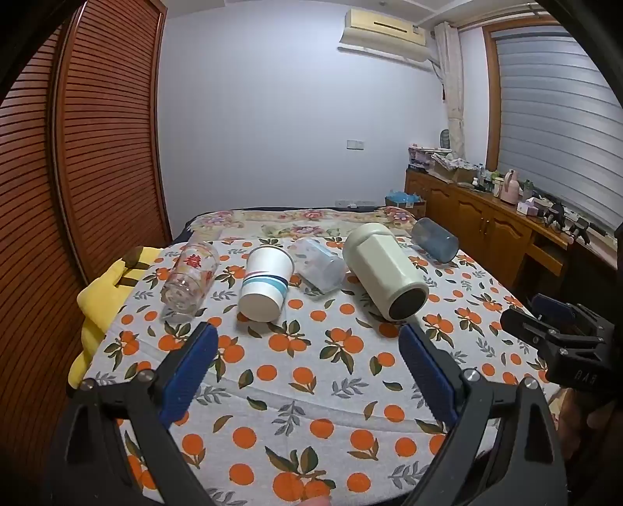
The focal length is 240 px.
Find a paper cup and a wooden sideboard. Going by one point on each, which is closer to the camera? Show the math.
Paper cup: pixel (269, 264), depth ~ 29.8 cm
Wooden sideboard: pixel (491, 232), depth ~ 122.9 cm
Compare the depths: 29.8 < 122.9
Answer: paper cup
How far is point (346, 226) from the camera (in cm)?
130.1
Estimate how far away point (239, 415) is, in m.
0.175
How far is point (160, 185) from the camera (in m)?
1.081
